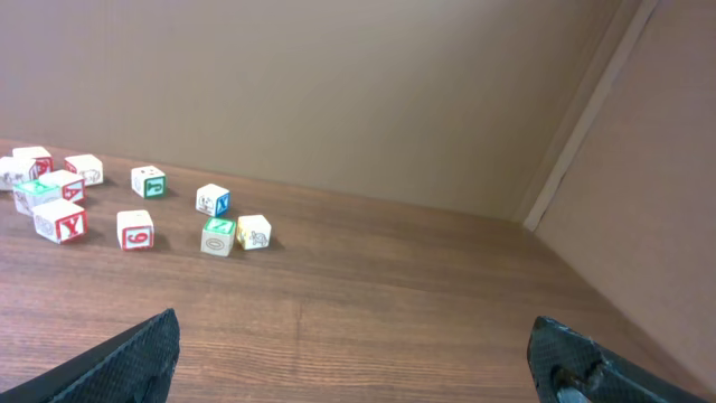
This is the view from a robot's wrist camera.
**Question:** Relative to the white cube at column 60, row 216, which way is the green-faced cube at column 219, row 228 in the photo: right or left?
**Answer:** Right

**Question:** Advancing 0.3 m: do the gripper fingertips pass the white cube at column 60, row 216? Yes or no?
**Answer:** Yes

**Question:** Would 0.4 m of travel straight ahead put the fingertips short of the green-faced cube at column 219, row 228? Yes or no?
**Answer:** No

